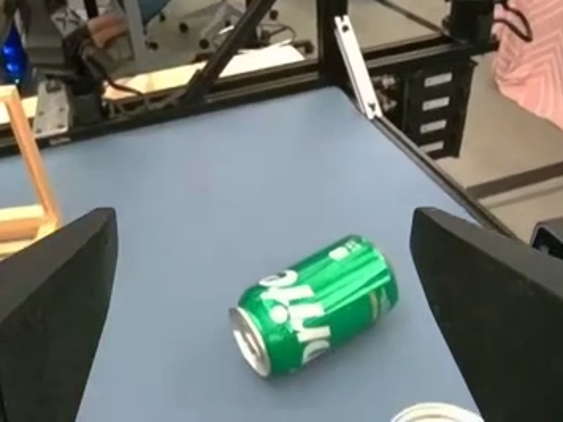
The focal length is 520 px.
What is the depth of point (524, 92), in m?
2.034
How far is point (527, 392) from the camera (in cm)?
7.3
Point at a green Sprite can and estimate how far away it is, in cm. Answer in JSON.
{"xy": [316, 303], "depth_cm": 36.3}
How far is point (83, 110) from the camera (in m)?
0.696
